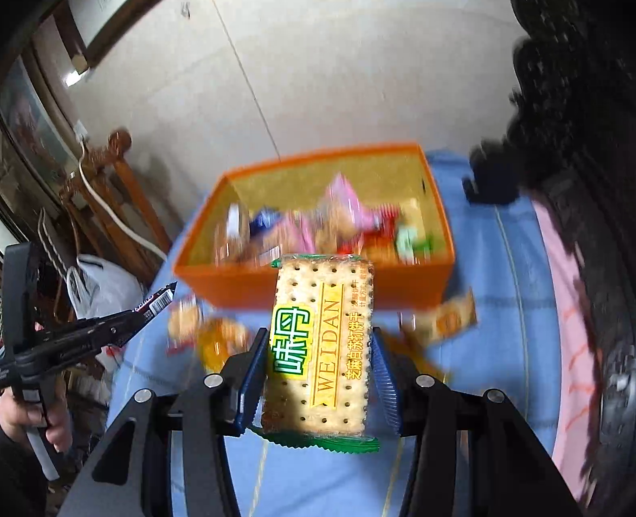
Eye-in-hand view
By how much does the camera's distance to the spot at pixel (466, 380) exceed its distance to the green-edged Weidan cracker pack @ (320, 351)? 4.6 inches
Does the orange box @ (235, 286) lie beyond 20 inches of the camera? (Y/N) N
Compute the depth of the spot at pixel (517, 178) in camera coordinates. 11.6 inches
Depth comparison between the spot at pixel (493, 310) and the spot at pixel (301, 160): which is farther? the spot at pixel (301, 160)
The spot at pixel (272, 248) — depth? 12.3 inches
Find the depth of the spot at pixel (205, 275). 10.9 inches
